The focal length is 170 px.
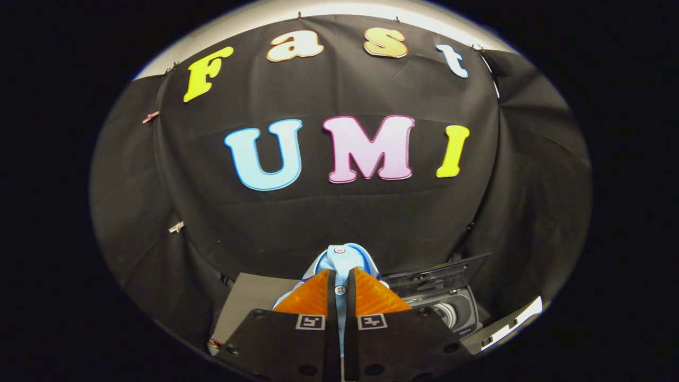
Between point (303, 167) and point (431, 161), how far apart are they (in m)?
0.551

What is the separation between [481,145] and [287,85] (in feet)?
3.080

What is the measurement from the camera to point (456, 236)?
3.086 feet

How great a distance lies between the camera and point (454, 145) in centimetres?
64.6

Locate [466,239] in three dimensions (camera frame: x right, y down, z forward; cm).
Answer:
(86.8, 33.2, 97.3)

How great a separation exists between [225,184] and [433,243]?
119.9cm

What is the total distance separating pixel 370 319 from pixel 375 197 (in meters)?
0.709

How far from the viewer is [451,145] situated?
2.115 feet

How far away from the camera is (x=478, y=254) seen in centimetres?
83.8

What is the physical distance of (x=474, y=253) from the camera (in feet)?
2.885

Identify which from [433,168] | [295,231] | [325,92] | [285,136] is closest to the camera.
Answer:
[325,92]

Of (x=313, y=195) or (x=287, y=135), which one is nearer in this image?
(x=287, y=135)

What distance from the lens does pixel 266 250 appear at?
0.871 meters

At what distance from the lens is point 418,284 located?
1.322 feet

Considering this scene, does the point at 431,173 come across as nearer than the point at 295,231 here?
Yes

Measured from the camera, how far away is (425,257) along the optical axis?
1.014 meters

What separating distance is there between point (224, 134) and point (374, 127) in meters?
0.604

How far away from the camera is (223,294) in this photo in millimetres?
869

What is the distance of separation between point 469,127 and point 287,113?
0.807 m

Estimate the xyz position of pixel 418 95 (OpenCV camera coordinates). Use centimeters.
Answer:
(30.1, -47.2, 53.2)

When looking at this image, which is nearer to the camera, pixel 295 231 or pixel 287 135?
pixel 287 135

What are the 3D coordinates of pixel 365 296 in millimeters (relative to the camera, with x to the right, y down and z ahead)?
(14, 72, 93)

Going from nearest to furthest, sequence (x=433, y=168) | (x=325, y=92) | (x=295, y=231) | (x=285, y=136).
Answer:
(x=325, y=92) < (x=285, y=136) < (x=433, y=168) < (x=295, y=231)
